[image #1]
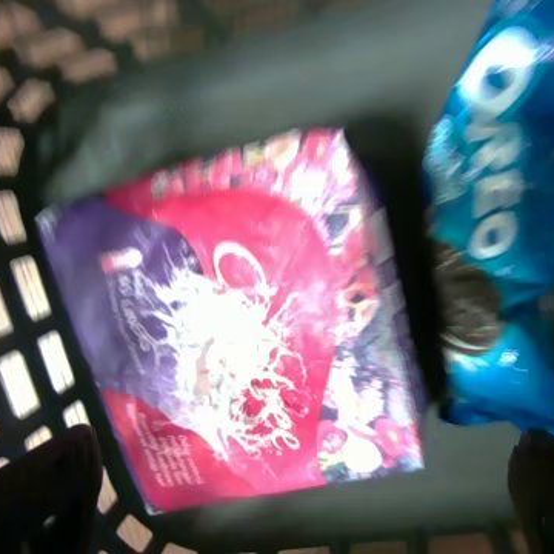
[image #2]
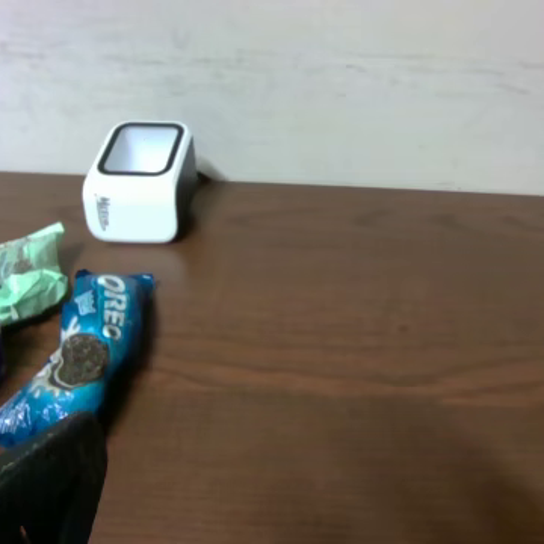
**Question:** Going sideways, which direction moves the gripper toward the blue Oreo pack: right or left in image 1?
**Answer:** right

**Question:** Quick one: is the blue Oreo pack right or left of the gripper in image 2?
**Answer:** left

